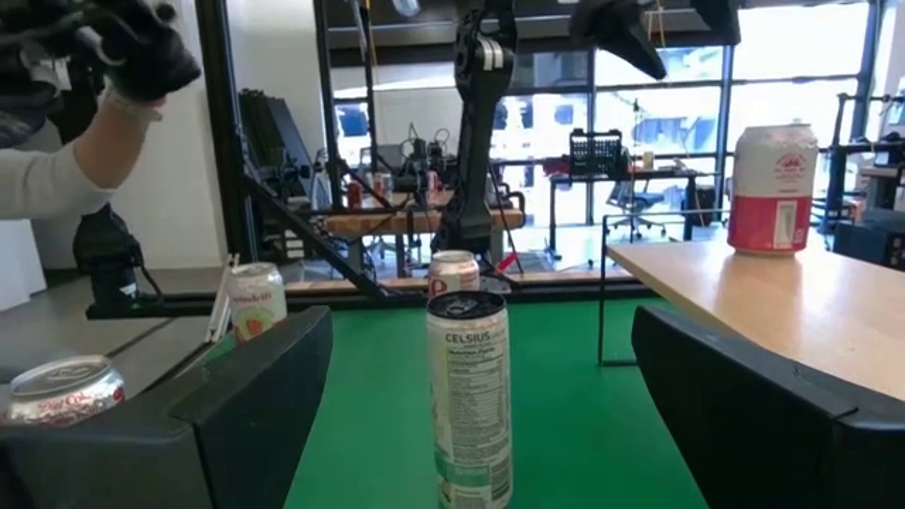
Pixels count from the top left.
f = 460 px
If I tell the robot to shift its gripper leftward in the camera frame, will that help it reach the silver Diet Coke can at (64, 390)?
(1) no (2) yes
(2)
Should a gripper that must stay clear of the silver Diet Coke can at (64, 390) avoid moving right from the tall white can at (467, 313), as seen by the camera?
(1) yes (2) no
(2)
After a quarter turn clockwise, is the white-and-red can at (778, 147) above or below the tall white can at (467, 313)?
(1) below (2) above
(1)
To protect a centred gripper from the white-and-red can at (778, 147), on which side should a bumper pad go, right or left?
(1) left (2) right
(2)
